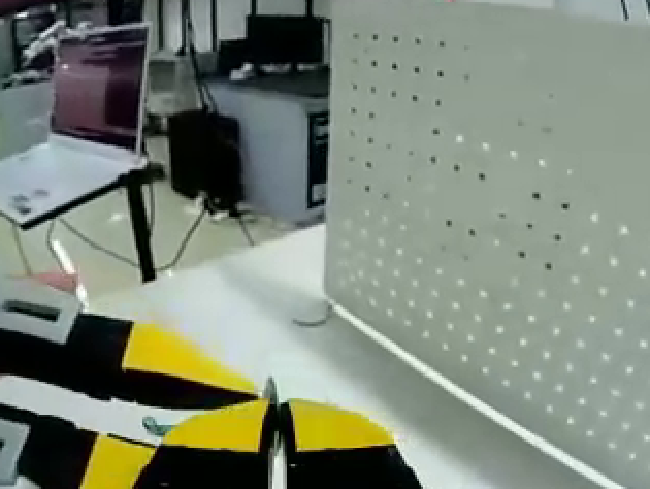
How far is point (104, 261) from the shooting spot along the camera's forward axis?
7.120 ft

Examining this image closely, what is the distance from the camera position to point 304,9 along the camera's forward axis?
164.94 inches

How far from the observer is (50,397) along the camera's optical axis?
0.37 m

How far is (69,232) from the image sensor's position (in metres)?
2.41

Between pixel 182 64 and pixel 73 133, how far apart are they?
4420 millimetres

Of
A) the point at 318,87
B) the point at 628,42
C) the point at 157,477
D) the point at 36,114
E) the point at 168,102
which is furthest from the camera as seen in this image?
the point at 168,102

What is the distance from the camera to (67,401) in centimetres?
37.5

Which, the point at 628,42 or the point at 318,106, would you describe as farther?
the point at 318,106

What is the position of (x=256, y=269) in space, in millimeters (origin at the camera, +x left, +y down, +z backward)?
(100, 37, -637)

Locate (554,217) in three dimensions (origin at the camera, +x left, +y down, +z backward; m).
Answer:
(-0.177, -0.016, -0.304)

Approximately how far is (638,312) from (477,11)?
0.862 ft

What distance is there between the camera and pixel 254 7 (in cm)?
458.6

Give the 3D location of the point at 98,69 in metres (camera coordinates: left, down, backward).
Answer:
(0.424, -0.326, -0.692)

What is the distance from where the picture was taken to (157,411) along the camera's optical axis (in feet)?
1.27

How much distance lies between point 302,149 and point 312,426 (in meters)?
2.25

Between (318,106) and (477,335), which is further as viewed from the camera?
(318,106)

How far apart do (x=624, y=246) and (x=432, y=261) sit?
0.19 meters

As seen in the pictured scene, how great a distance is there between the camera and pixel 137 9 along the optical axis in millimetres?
2625

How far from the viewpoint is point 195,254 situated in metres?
2.24

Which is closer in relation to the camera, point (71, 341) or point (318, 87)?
point (71, 341)

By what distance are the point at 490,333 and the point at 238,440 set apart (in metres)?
0.34

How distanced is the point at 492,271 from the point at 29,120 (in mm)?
4086

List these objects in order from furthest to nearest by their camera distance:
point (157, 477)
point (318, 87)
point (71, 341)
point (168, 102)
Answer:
point (168, 102) > point (318, 87) > point (71, 341) > point (157, 477)
